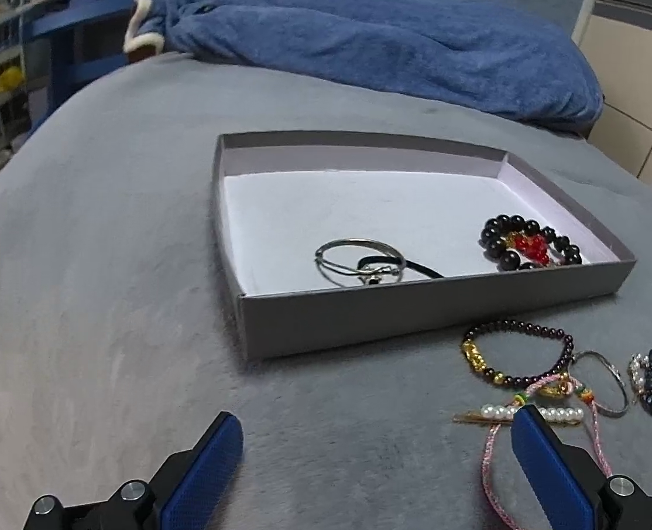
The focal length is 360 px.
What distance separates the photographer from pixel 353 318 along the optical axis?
14.4 centimetres

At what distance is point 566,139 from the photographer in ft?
2.69

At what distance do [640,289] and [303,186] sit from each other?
0.32 meters

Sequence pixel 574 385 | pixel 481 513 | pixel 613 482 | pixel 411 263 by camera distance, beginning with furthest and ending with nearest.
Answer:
pixel 411 263 → pixel 574 385 → pixel 481 513 → pixel 613 482

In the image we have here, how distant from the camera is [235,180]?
27.5cm

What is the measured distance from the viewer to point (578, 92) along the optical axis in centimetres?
77.4

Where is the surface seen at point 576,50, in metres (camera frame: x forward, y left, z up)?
(0.810, -0.760, 0.748)

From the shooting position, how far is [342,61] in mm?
842

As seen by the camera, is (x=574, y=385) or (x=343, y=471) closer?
(x=343, y=471)

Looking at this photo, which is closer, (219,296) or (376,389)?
(376,389)

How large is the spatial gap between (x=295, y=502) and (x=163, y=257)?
0.15m

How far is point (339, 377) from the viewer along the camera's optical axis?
0.14m

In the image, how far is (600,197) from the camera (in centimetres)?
45.0

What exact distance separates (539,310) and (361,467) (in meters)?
0.15

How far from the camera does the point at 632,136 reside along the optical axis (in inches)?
44.46

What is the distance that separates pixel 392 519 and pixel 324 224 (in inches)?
7.09

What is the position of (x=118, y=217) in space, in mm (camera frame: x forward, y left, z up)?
(224, 148, 38)

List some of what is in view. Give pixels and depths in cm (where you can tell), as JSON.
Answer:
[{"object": "grey bed", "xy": [86, 293], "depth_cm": 16.5}, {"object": "black cord", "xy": [425, 270]}, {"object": "black bead bracelet", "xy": [528, 243]}, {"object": "silver bangle", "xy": [358, 269]}]
